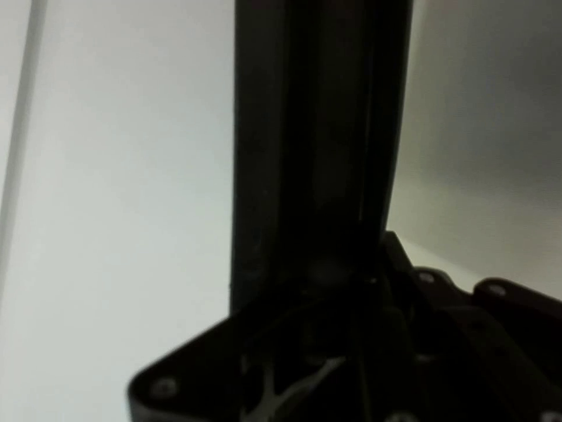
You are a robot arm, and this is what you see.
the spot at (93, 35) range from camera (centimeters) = 61.1
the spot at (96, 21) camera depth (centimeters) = 60.8
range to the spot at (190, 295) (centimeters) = 70.6
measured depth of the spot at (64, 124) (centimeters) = 63.0
